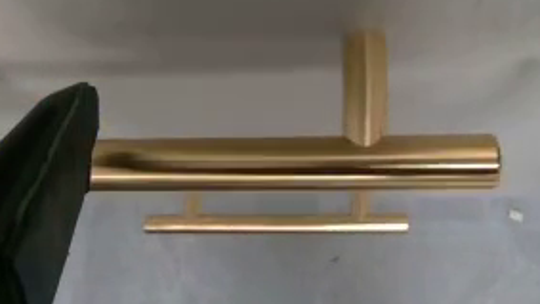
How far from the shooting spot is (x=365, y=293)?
0.514 metres

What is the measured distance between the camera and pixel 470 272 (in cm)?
50.8

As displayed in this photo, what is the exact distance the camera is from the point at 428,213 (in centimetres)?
51.9

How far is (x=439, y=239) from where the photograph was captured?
0.516 metres

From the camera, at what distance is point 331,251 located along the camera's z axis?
52.5cm

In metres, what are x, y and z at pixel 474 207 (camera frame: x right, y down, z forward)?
(0.169, 0.045, 0.515)

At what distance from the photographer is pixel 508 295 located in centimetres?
50.1

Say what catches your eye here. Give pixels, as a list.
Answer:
- handle bar (161, 165)

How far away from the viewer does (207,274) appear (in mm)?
530

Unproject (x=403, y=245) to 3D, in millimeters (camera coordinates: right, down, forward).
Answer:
(111, 77, 517)

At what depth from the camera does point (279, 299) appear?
1.705ft
